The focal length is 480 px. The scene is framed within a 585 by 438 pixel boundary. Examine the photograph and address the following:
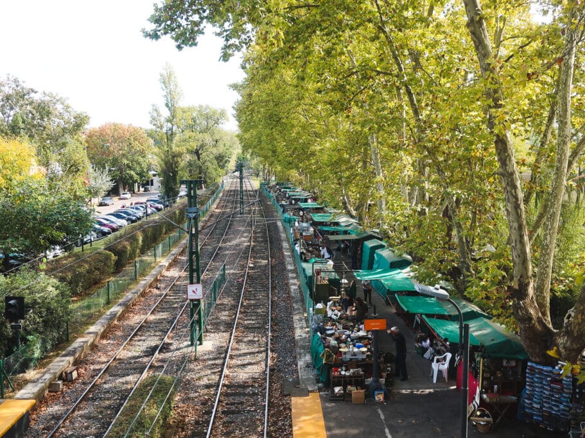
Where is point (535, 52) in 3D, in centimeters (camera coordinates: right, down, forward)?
(507, -348, 998)

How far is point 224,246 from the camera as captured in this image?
34878 mm

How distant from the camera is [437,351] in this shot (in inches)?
546

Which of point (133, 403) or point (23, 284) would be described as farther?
point (23, 284)

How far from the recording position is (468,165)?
39.4ft

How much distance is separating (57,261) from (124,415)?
523 inches

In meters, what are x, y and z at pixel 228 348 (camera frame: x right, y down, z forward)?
(-2.19, 4.42, 16.48)

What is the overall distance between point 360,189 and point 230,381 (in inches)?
503

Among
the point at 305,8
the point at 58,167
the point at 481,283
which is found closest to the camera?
the point at 481,283

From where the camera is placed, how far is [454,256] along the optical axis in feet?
41.8

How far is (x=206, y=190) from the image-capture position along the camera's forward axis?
224 ft

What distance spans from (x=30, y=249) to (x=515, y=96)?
2063cm

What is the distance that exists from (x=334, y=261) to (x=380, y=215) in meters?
7.73

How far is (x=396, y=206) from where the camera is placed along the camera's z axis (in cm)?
1536

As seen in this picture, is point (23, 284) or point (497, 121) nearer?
point (497, 121)

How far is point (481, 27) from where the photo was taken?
9166 millimetres

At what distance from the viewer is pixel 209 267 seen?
28.3 metres

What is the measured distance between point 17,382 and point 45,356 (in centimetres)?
171

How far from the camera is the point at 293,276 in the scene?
2683 centimetres

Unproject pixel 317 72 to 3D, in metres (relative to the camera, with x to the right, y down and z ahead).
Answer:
(0.70, -4.07, 13.41)

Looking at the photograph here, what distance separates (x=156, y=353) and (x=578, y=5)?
14.8m

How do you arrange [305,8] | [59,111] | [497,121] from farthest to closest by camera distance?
[59,111] → [305,8] → [497,121]

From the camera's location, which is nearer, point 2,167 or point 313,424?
point 313,424
